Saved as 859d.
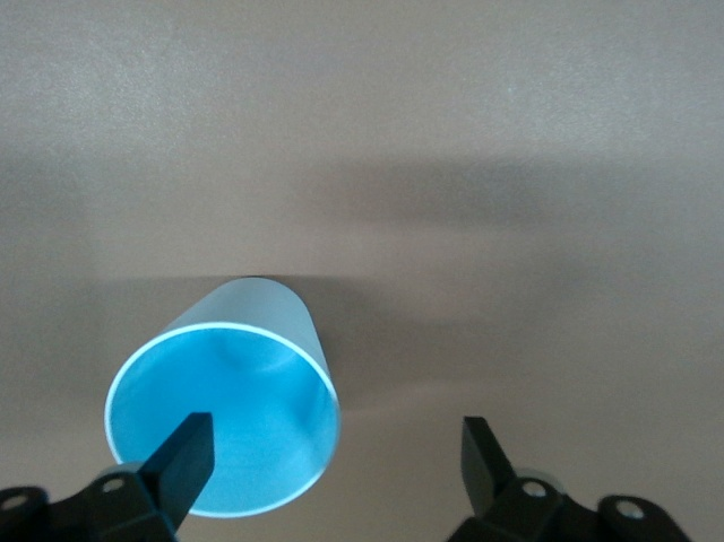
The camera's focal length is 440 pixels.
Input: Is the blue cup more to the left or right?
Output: left
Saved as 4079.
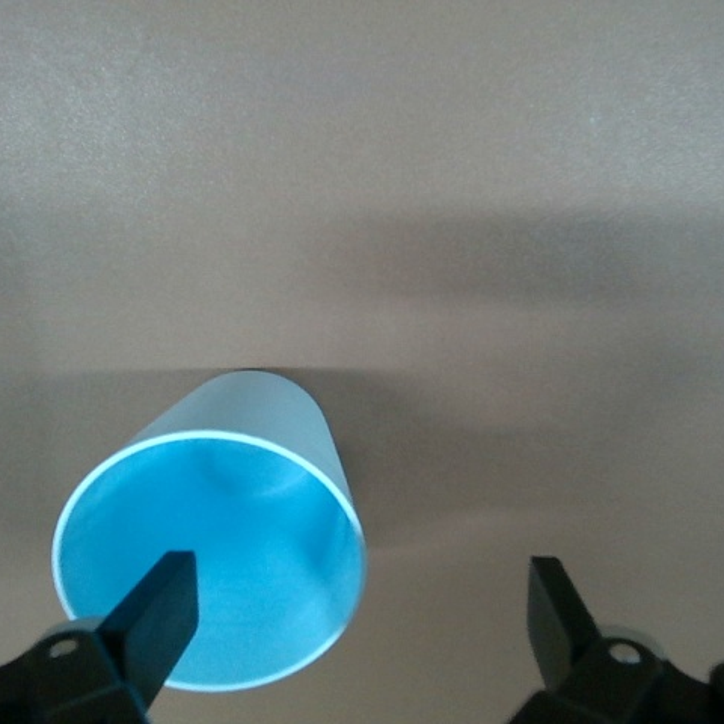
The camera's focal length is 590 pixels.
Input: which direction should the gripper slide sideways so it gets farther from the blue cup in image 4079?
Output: right
